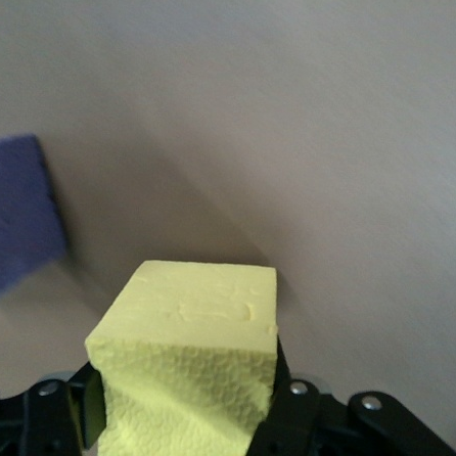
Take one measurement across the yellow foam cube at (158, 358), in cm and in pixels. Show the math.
Real size: about 5.8 cm
Edge pixels: (89, 358), (276, 358)
Apparent size = 276 - 89 = 187 px
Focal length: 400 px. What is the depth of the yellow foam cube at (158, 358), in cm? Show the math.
Distance = focal length * real size / apparent size = 400 * 5.8 / 187 = 12.4 cm
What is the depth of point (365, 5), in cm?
13.8
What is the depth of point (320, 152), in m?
0.15
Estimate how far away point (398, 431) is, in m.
0.10
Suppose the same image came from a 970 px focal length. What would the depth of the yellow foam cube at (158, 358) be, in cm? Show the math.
Distance = focal length * real size / apparent size = 970 * 5.8 / 187 = 30.1 cm
